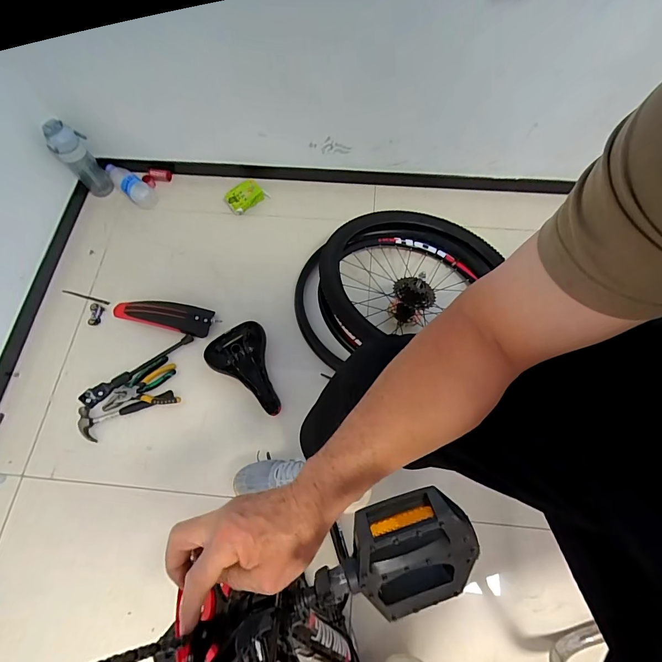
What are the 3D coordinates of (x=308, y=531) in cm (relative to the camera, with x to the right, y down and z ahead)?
(-1.9, 17.1, 31.6)

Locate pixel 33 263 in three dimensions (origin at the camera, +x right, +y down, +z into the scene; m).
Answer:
(-0.776, -0.177, 0.966)

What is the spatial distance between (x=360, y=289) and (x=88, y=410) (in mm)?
724

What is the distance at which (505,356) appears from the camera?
0.31 metres

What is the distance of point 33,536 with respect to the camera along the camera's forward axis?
0.83 meters

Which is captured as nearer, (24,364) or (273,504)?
(273,504)

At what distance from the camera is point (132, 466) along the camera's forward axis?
86.4 centimetres

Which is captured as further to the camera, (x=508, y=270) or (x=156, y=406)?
(x=156, y=406)

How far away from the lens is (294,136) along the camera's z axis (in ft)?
3.13

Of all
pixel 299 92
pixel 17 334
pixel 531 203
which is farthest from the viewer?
pixel 531 203

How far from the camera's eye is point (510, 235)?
3.583 ft

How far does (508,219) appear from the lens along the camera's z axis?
1078 millimetres

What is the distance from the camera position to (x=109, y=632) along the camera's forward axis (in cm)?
74.4

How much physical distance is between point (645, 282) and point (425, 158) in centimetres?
98.7

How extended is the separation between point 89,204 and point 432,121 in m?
0.98

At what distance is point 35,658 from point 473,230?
1.44 metres

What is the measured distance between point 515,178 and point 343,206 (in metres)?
0.50

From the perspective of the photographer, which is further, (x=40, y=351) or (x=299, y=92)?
(x=40, y=351)

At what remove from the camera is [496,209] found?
42.47 inches

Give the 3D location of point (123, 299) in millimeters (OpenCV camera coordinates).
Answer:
(-589, -89, 1051)

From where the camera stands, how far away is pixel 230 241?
1.11 m

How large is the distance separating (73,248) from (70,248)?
10mm

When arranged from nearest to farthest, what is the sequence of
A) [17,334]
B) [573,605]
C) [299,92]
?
[299,92] → [573,605] → [17,334]
